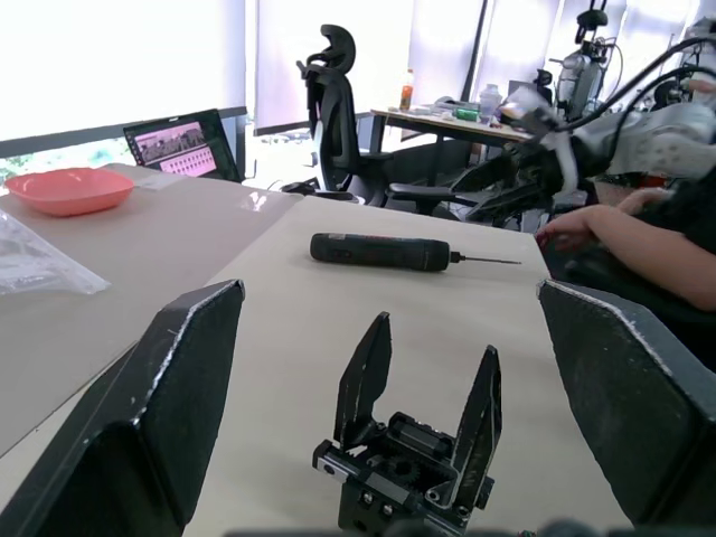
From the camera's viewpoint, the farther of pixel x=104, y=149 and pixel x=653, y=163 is pixel x=104, y=149.
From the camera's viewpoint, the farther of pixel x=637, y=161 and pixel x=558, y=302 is pixel x=637, y=161.
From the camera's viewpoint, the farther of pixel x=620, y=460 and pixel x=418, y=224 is pixel x=418, y=224.
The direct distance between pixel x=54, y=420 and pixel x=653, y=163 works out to 56.0 centimeters.
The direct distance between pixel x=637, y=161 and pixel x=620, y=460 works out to 46.6 centimeters.
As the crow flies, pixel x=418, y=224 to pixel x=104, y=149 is 78.6 centimeters.
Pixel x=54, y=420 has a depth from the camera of 29.0 centimeters.
